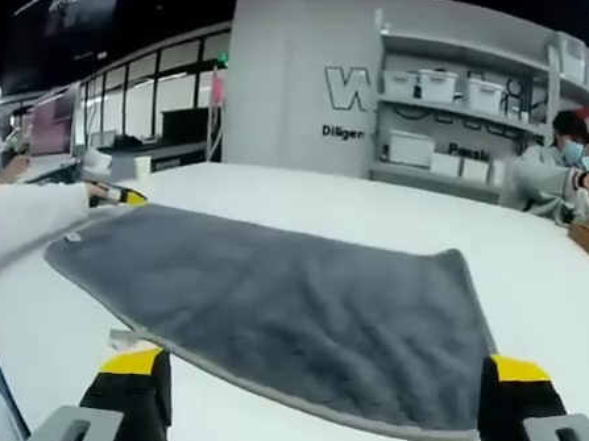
| deeper object, point (x=146, y=86) vs point (x=324, y=121) | point (x=146, y=86) |
| depth at point (x=132, y=113) | 4.4 meters |
| point (x=295, y=365) camera range | 0.2 meters |
| point (x=303, y=233) camera distance | 0.5 meters |
